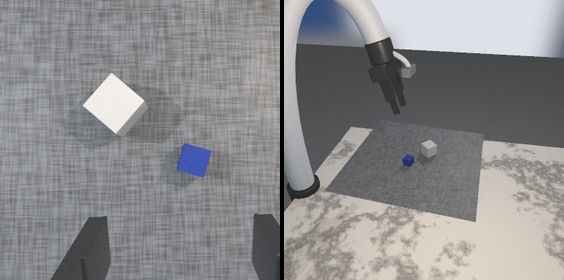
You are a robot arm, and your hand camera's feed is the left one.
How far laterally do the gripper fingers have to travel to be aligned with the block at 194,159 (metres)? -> right 0.014
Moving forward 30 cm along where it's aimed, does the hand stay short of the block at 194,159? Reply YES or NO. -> NO
